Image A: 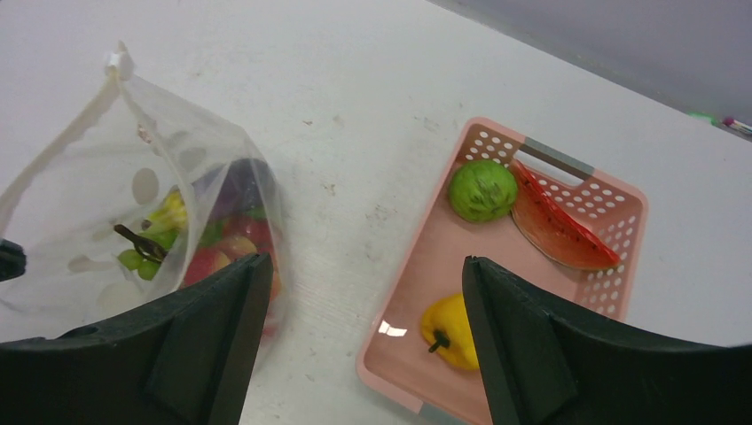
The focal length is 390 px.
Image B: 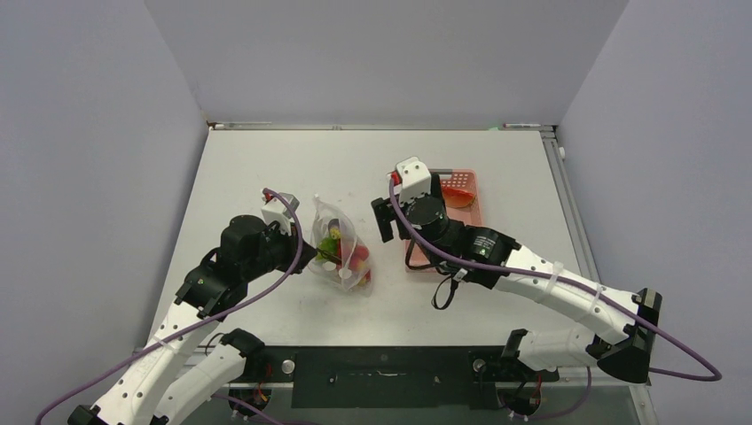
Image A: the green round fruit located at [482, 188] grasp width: 2.8 inches
